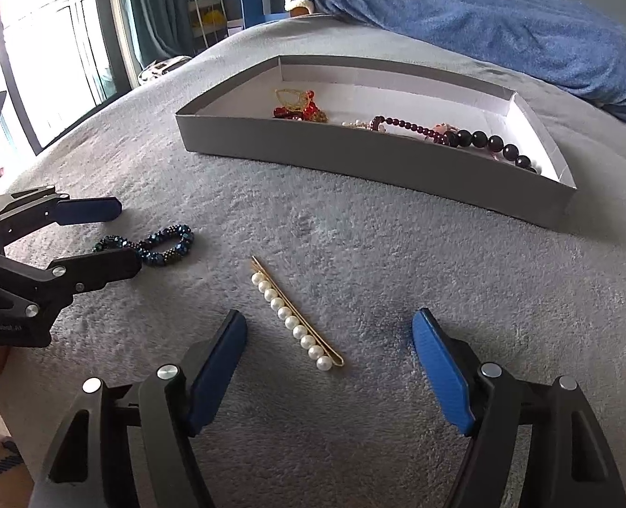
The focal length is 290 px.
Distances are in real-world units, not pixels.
Going straight from pixel (256, 30) to pixel (514, 238) covers 73.8 cm.
The difference in camera distance, pixel (297, 14) minus pixel (285, 202), is 59.3 cm.
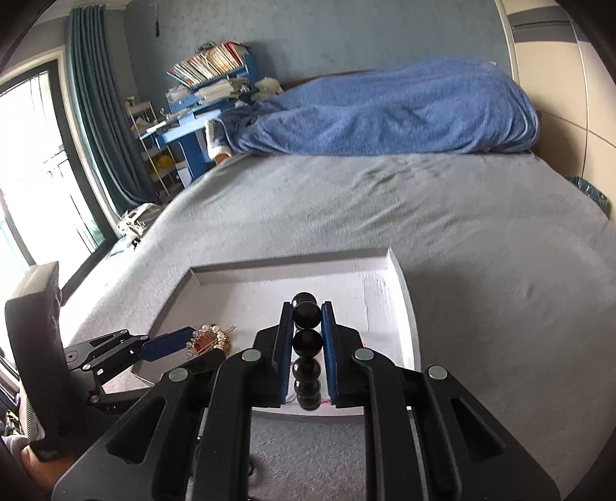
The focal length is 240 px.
Going straight from pixel (404, 308) to pixel (258, 141) covers 89.7 cm.
The difference in camera distance, pixel (113, 170) minus pixel (245, 156), is 42.4 cm.
